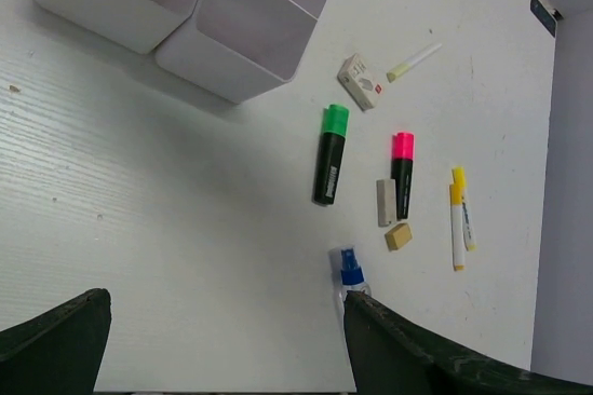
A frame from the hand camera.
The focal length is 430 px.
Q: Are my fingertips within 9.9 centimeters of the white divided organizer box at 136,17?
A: No
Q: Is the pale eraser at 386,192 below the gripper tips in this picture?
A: No.
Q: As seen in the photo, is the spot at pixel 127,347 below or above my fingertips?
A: The spot at pixel 127,347 appears below the fingertips in the photo.
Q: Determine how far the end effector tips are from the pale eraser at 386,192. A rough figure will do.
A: The fingertips are 40 centimeters from the pale eraser at 386,192.
